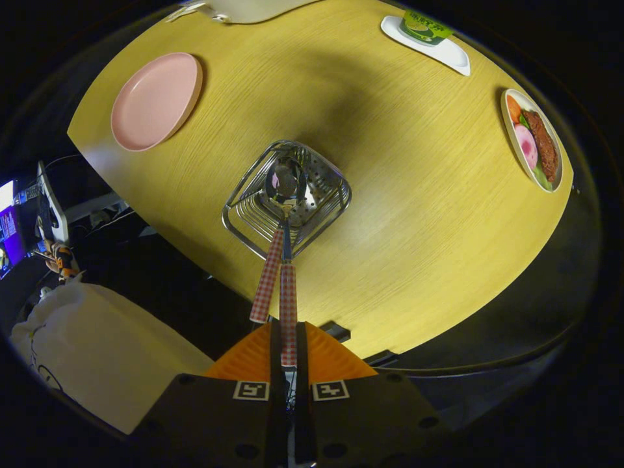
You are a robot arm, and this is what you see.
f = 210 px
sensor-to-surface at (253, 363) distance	3 inches.
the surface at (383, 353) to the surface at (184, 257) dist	19 inches.
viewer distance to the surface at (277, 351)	4 inches.
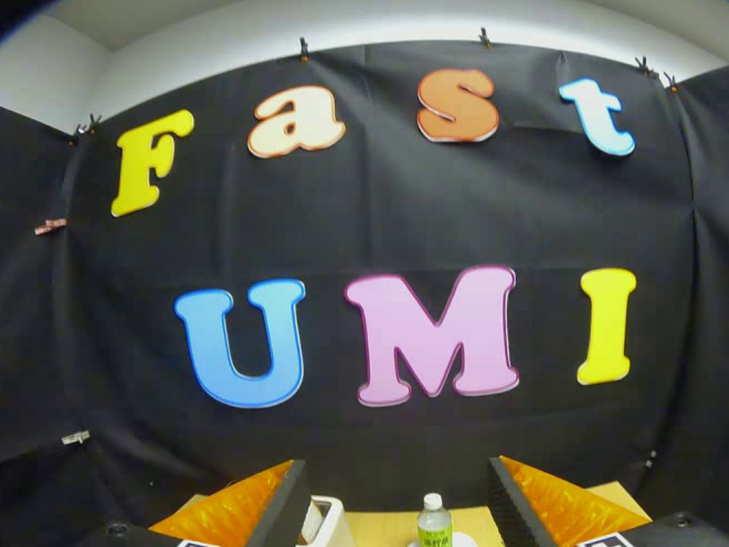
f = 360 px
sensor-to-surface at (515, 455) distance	25 inches.
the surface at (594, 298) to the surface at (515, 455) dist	17 inches.
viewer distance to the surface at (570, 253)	26 inches.
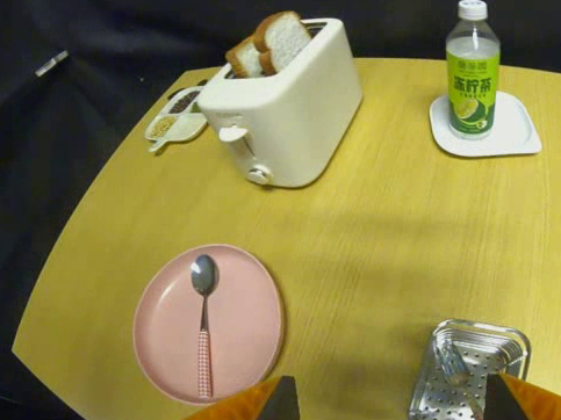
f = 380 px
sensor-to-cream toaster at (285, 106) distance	16 inches.
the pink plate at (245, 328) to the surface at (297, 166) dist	9 inches.
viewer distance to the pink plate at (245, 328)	16 inches.
